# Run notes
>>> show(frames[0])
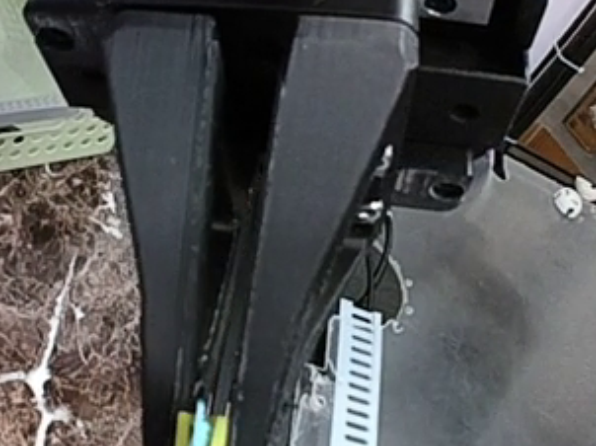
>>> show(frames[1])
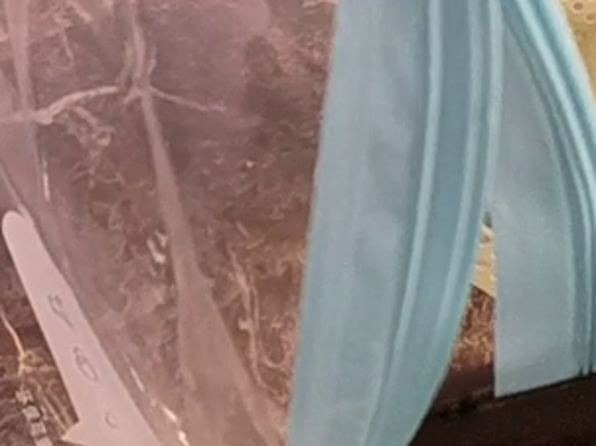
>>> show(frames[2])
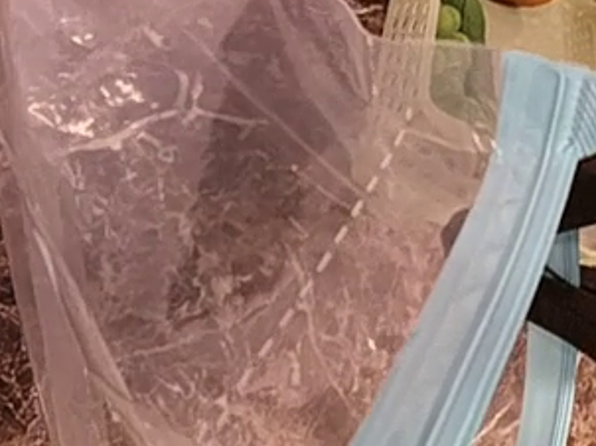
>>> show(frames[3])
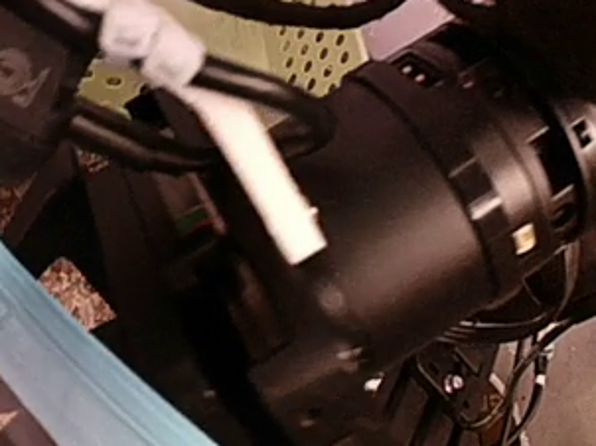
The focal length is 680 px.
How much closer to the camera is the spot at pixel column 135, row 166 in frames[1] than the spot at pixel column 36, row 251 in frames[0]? 17.1 cm.
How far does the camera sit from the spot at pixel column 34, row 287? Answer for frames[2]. Roughly 26.5 cm.
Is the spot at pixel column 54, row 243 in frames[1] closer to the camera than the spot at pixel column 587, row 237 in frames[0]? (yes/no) Yes.
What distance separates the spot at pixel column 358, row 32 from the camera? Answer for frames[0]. Roughly 10.6 cm.
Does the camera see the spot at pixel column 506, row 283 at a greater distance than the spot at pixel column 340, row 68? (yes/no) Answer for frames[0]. Yes.
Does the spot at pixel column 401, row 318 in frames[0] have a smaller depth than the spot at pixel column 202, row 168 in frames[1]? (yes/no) No.
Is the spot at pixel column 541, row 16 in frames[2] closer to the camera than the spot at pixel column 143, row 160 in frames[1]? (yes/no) No.
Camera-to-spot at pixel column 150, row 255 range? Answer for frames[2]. Roughly 29.5 cm.
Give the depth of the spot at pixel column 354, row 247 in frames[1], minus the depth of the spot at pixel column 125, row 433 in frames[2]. -18.8 cm.
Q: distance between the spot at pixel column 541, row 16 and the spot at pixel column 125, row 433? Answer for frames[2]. Roughly 42.7 cm.
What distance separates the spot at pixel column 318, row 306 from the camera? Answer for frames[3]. Roughly 9.6 cm.
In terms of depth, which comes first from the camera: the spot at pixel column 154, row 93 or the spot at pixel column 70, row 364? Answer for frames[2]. The spot at pixel column 70, row 364.
